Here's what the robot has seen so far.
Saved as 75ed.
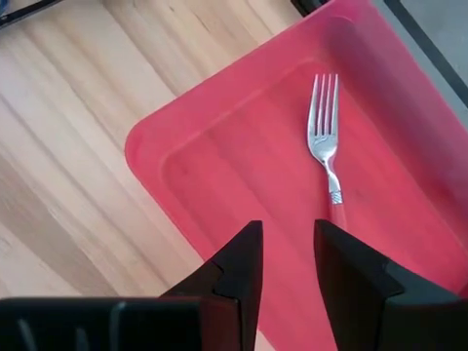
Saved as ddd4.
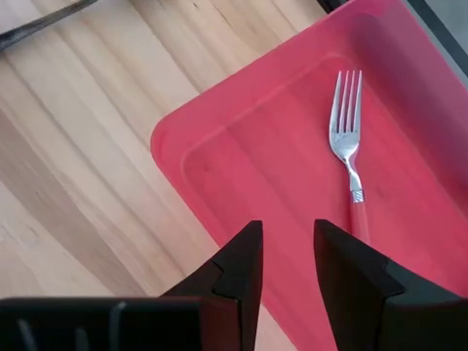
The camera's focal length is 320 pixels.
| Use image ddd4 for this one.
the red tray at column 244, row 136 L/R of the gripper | Left. |
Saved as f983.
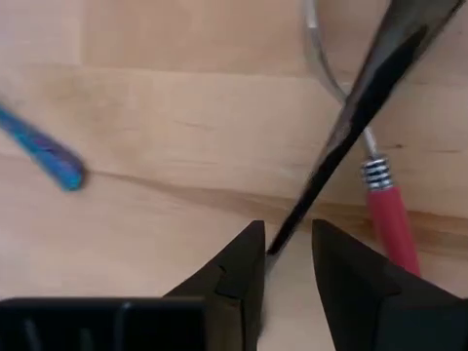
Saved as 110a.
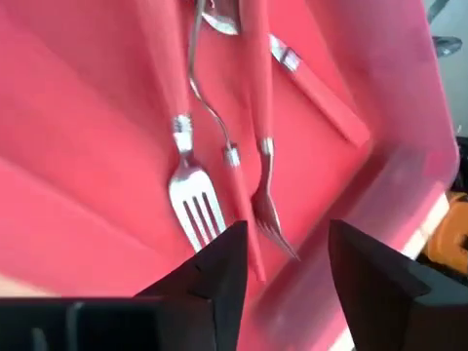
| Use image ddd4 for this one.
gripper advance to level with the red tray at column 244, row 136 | 0.139 meters. |
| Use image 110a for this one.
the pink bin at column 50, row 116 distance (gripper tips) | 0.114 meters. |
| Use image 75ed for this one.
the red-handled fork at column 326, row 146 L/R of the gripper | Right. |
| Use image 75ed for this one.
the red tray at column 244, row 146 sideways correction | 0.024 meters left. |
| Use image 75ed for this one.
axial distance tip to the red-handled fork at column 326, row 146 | 0.148 meters. |
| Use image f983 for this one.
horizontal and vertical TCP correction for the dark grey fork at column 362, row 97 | 0.021 meters right and 0.044 meters up. |
